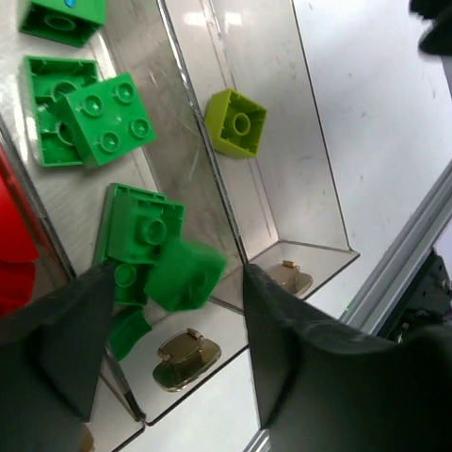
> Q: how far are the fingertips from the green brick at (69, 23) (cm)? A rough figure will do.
12 centimeters.
